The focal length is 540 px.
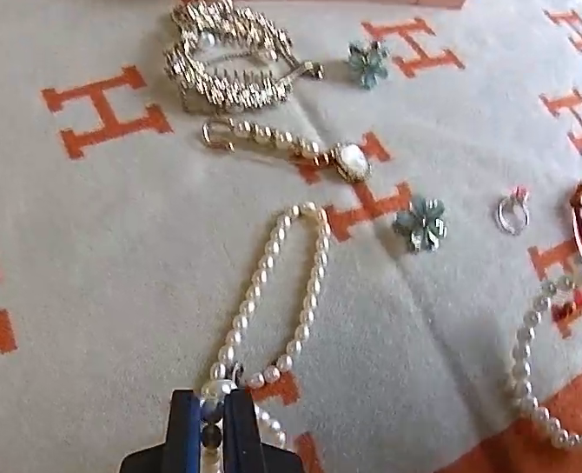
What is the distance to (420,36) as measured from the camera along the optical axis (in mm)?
289

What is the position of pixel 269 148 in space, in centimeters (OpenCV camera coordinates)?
(-0.9, -3.8, 22.7)

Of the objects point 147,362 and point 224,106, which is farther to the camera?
point 224,106

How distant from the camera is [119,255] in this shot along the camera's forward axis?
190 millimetres

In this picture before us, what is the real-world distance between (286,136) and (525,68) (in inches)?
7.17

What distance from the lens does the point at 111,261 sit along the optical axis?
188 mm

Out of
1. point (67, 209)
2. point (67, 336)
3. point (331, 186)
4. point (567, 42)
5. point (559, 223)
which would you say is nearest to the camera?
point (67, 336)

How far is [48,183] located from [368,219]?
0.432ft

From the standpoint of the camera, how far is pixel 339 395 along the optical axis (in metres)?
0.185

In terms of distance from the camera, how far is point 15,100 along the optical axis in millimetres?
212

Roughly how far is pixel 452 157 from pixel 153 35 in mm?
157

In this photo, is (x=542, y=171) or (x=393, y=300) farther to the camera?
(x=542, y=171)

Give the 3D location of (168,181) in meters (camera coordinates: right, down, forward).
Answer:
(-0.049, -0.022, 0.209)

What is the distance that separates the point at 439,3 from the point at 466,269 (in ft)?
0.597

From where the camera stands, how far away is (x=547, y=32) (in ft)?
1.092

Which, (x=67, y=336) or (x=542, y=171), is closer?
(x=67, y=336)

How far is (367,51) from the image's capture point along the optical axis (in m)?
0.250

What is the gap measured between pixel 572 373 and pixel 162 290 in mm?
180

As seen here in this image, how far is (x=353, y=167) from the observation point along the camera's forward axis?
22.6 cm

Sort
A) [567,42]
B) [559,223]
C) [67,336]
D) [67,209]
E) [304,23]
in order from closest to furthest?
1. [67,336]
2. [67,209]
3. [559,223]
4. [304,23]
5. [567,42]

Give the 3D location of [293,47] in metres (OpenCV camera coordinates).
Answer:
(0.003, -0.096, 0.261)

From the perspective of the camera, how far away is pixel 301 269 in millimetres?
204

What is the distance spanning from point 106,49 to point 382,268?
16.3cm
